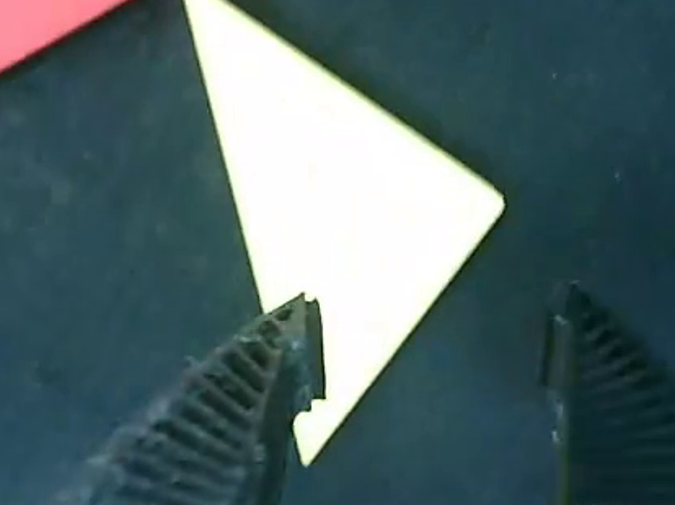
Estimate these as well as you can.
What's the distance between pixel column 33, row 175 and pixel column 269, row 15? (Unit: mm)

Around 52 millimetres.

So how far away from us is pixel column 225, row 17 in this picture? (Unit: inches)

It's about 5.1 inches away.

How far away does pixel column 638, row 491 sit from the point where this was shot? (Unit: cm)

It's 8.5 centimetres away.

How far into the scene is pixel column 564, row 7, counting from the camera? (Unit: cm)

Roughly 13.1 centimetres.

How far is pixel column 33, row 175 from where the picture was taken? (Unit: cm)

Somewhere near 13.8 centimetres.

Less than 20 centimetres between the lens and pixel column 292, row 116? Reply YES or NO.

YES

